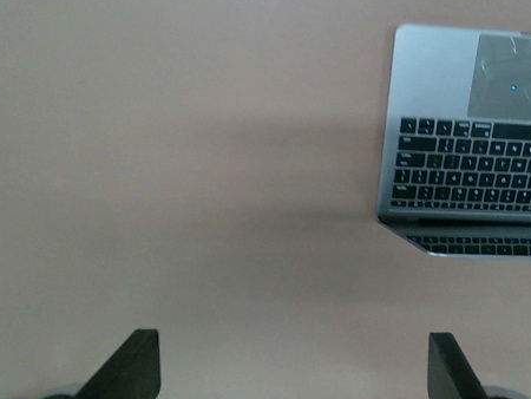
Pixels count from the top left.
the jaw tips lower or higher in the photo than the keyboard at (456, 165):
Lower.
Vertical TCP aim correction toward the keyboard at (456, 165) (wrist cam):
Up.
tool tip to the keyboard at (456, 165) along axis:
33.4 centimetres.
